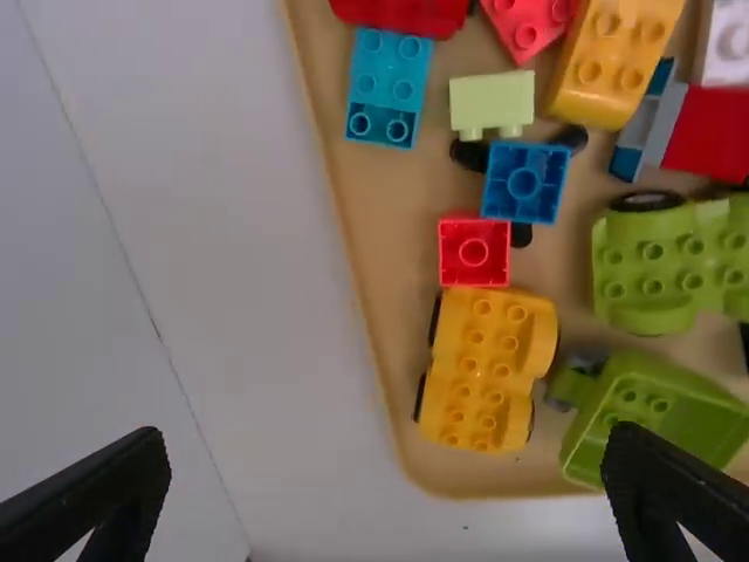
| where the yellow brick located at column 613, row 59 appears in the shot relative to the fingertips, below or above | Above |
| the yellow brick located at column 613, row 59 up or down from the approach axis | Up |
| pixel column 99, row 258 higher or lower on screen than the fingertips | Higher |
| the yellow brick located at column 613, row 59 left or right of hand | Right |
